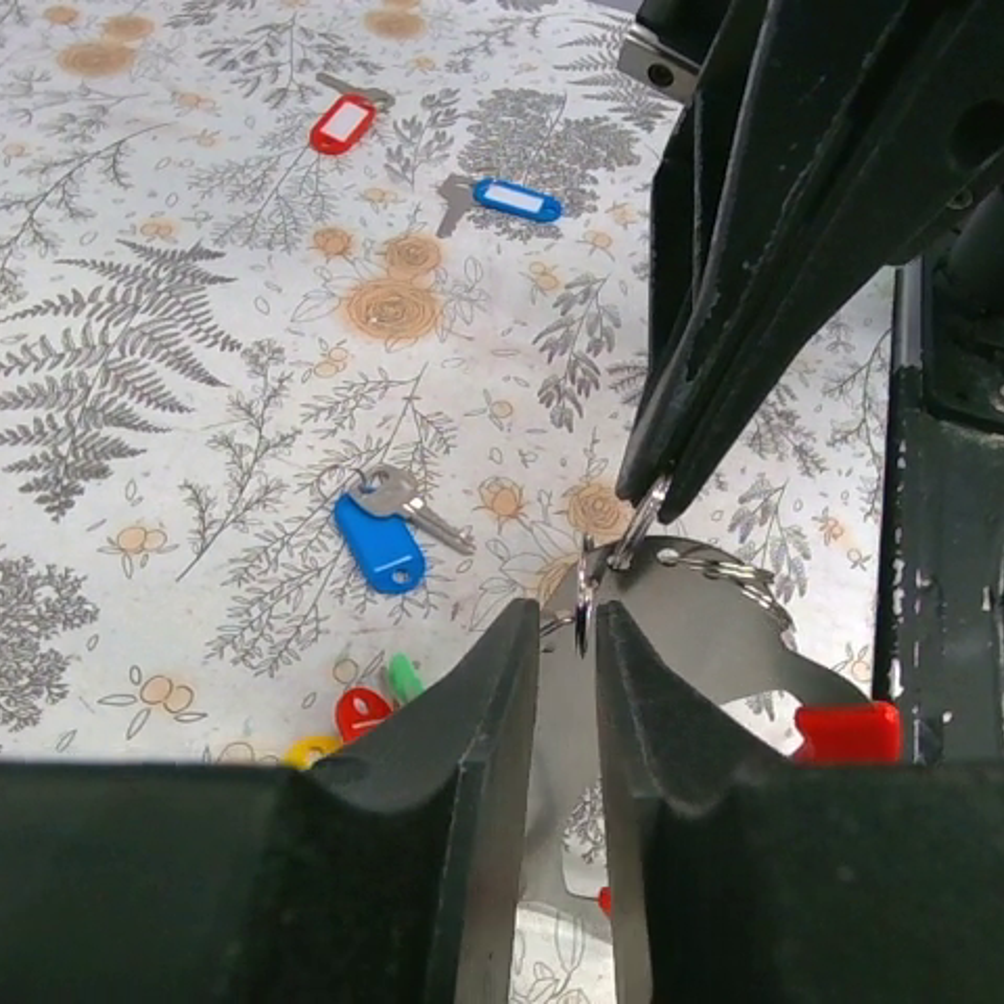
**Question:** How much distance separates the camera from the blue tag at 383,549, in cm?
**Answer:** 29.3 cm from the camera.

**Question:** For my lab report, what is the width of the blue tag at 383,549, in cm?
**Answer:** I'd put it at 2.0 cm.

